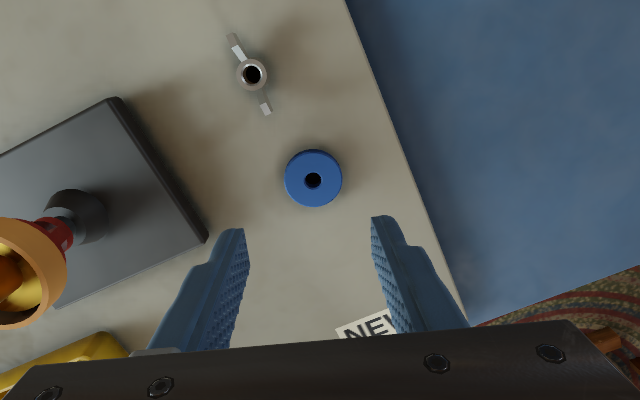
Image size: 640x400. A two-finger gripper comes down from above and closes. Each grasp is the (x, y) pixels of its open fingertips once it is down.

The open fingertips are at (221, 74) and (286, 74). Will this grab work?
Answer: Yes

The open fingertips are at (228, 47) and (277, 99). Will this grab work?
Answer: No

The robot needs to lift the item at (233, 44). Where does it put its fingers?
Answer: [[220, 78], [286, 70]]

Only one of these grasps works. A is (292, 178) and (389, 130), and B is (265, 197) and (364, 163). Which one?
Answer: B

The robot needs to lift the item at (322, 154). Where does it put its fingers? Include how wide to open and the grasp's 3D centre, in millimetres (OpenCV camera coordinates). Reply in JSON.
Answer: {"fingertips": [[269, 177], [357, 174]], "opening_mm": 61, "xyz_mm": [-4, -16, 253]}

